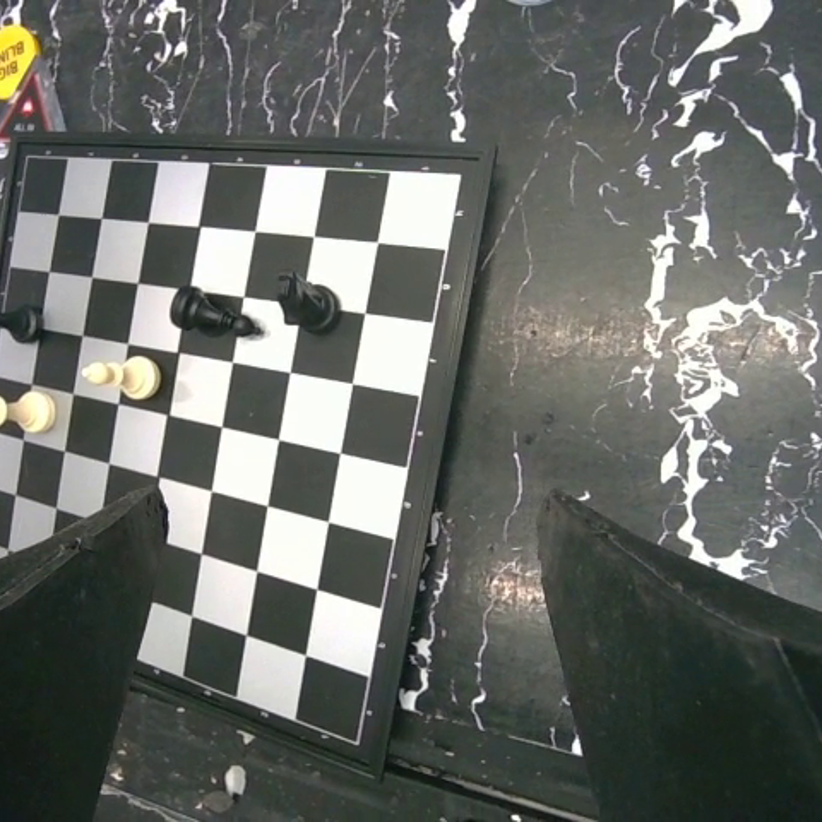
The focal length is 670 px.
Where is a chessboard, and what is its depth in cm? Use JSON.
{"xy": [290, 444], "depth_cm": 35.0}
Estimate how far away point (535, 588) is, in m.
0.32
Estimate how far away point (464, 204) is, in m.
0.32
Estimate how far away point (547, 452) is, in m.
0.32
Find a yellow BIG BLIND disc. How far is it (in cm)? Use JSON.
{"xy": [12, 47], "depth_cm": 45.3}
